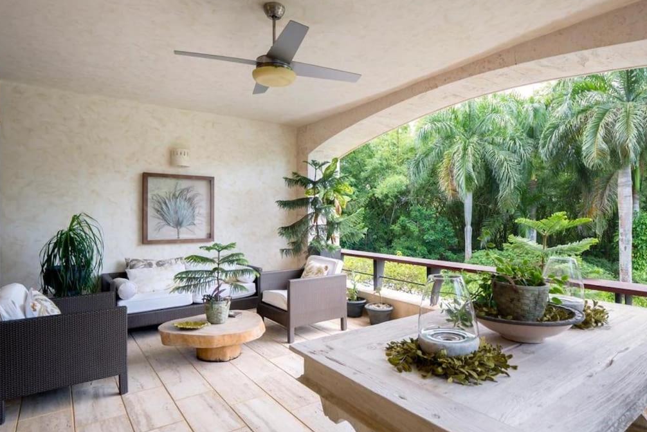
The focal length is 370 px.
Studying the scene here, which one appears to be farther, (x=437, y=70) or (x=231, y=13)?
(x=437, y=70)

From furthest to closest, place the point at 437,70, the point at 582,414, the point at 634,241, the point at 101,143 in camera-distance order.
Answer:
the point at 634,241, the point at 101,143, the point at 437,70, the point at 582,414

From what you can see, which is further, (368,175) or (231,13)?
(368,175)

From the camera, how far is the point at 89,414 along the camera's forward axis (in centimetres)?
243

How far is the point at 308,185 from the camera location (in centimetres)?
481

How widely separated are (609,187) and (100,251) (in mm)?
12440

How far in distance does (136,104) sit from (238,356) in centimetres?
331

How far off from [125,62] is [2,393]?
8.94 feet

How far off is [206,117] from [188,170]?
777mm

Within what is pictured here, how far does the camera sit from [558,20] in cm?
267

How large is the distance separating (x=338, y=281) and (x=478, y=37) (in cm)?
262

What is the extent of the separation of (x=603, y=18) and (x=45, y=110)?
17.3ft

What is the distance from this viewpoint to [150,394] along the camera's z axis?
8.81 feet

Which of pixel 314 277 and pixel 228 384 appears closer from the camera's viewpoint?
pixel 228 384

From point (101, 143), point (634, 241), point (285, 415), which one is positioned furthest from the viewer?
point (634, 241)

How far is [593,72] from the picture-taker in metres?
3.11

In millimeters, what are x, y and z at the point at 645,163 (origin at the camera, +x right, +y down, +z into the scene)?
(8957, -1449, 10322)

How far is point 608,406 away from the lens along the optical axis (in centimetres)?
79

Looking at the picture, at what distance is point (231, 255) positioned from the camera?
11.3 ft

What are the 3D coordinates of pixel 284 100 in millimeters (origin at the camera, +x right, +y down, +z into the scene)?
(-471, -1405, 4516)

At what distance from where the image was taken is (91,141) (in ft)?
14.3

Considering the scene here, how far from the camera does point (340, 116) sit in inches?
200

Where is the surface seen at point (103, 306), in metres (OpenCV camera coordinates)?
(-1.92, 0.79, 3.25)
